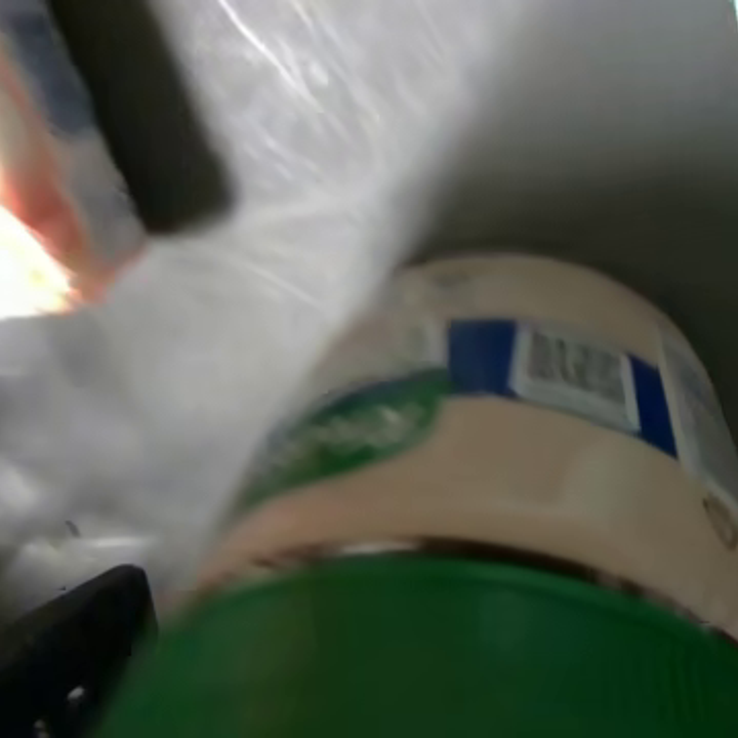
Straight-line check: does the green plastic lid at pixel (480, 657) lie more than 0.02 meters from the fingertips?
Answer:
yes
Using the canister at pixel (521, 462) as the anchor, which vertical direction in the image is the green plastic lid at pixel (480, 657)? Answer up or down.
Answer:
down
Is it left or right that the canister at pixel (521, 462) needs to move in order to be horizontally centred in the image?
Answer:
left
